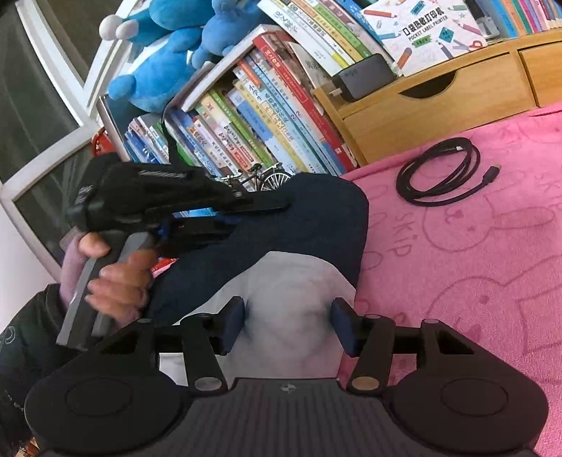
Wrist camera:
Which has the larger depth value, the spot at (193, 349) or the spot at (80, 366)?
[a] the spot at (193, 349) [b] the spot at (80, 366)
[a]
What's the distance to the spot at (132, 83) from the camera position?
[a] 30 inches [b] 21 inches [c] 44 inches [d] 14 inches
[d]
Looking at this photo, what's the depth of the spot at (488, 236)?
[a] 5 inches [b] 9 inches
[a]
how much deeper in the frame is the spot at (234, 104) than the spot at (244, 340)
[a] 11 inches [b] 19 inches
[a]
Distance from the spot at (244, 340) to the spot at (132, 83)?
[a] 31 inches [b] 18 inches [c] 54 inches
[b]
